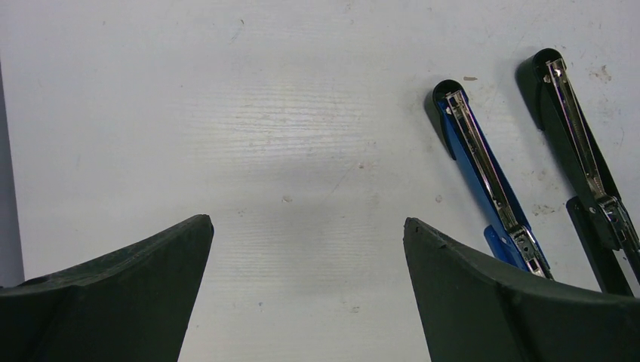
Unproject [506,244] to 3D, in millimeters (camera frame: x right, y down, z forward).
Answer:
(165, 52, 284)

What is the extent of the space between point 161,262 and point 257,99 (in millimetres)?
202

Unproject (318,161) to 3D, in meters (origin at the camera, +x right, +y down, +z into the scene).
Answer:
(0.001, -0.021, 0.287)

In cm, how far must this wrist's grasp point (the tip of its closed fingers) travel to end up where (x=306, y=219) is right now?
14.2

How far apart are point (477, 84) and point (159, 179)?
291mm

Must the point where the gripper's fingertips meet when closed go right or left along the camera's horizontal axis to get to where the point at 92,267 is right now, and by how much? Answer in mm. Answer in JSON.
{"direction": "left", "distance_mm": 54}

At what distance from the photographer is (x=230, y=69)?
0.902ft

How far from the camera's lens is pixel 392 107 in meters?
0.286

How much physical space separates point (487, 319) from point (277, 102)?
0.789ft

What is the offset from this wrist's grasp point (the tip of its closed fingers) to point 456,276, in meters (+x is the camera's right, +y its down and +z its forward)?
(0.044, 0.009, -0.057)

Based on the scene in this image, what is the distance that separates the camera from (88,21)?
26.4 centimetres

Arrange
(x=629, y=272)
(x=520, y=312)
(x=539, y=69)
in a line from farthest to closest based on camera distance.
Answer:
(x=629, y=272), (x=539, y=69), (x=520, y=312)

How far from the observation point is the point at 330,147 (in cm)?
28.6

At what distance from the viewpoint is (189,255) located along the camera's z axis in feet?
0.402

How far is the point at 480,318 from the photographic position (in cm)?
7.9

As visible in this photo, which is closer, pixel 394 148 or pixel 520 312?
pixel 520 312

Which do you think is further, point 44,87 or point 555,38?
point 555,38

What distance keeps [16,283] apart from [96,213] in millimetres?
95

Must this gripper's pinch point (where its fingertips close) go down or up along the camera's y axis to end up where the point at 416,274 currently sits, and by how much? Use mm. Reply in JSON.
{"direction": "down", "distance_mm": 18}

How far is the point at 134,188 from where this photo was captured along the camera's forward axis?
0.279m

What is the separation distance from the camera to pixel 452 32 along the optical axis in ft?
0.929

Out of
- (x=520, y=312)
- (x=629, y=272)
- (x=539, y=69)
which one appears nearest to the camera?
(x=520, y=312)

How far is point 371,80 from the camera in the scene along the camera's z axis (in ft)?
0.928

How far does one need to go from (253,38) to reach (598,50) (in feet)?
1.015

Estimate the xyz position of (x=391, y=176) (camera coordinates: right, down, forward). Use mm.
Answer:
(65, -7, 292)

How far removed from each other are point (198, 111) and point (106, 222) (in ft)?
0.413
